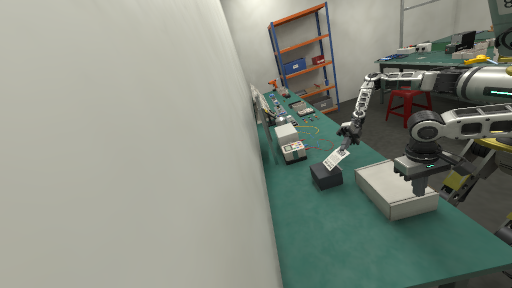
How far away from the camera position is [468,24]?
3162mm

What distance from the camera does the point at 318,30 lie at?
3290mm

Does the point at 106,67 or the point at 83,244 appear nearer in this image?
the point at 83,244

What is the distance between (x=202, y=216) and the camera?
219mm

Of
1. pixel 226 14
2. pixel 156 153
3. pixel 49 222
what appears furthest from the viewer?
pixel 226 14

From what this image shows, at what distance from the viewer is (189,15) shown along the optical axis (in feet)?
1.585

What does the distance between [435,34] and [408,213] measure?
464.5 cm

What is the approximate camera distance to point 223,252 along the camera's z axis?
244mm

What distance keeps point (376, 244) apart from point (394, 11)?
4.318 metres

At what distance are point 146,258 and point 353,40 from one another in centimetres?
429.3

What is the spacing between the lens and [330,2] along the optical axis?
3124 mm

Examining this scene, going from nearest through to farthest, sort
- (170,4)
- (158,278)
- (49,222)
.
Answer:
(49,222) < (158,278) < (170,4)

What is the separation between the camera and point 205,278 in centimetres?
18.6

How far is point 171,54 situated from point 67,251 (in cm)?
27.6

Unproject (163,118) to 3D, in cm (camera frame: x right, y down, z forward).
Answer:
(-10.3, -2.8, 20.2)

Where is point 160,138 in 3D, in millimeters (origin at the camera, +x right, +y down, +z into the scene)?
(-98, -6, 185)

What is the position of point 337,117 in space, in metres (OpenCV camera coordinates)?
(1.492, -0.485, 3.306)

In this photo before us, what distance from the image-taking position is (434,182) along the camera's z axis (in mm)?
1586

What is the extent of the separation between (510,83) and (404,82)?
1.117ft

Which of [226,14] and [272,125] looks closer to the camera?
[272,125]

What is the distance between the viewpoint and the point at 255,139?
4.326 feet

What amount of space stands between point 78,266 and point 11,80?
0.093 m
